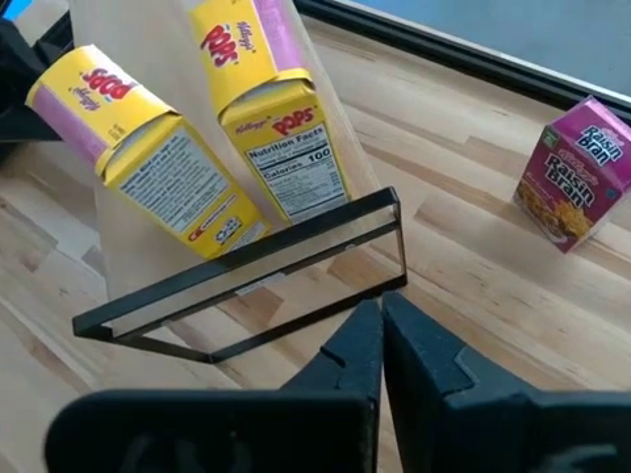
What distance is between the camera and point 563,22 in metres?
1.50

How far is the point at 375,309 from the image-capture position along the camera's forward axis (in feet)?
0.30

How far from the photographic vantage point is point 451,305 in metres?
0.38

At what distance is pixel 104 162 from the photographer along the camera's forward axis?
0.17 meters

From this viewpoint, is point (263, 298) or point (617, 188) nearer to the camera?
point (617, 188)

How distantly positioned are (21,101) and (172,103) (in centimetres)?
12.3

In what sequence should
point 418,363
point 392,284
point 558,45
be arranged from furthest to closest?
1. point 558,45
2. point 392,284
3. point 418,363

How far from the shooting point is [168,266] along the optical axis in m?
0.29

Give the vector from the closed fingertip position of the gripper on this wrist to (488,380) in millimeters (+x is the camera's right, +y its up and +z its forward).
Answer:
(8, -2, -47)

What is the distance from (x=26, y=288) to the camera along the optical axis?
0.49 metres

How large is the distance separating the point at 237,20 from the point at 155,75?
8.35 inches

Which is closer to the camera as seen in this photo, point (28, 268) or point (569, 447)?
point (569, 447)

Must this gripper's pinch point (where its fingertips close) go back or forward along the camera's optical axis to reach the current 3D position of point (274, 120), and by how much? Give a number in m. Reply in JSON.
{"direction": "forward", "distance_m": 0.063}

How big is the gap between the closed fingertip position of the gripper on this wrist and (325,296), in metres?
0.31

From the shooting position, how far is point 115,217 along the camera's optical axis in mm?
318

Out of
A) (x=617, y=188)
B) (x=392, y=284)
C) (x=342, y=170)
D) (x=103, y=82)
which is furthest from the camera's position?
(x=392, y=284)

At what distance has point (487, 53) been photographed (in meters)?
0.46

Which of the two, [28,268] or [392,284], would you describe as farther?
[28,268]

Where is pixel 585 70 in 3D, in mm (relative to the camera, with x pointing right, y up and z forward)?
(929, 572, 1404)

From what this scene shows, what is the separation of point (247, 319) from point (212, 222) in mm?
213

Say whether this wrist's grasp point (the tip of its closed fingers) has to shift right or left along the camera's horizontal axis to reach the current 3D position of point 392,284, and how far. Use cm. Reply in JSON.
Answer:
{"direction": "right", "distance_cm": 5.5}

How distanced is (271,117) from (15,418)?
0.45 meters

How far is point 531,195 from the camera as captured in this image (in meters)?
0.37

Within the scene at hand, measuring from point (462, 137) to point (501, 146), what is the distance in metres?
0.04

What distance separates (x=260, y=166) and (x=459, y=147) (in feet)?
1.01

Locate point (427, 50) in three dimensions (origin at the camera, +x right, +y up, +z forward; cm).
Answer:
(12.9, 21.3, 48.2)

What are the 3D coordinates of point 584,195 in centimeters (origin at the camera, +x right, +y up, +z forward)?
(20.1, 3.1, 30.6)
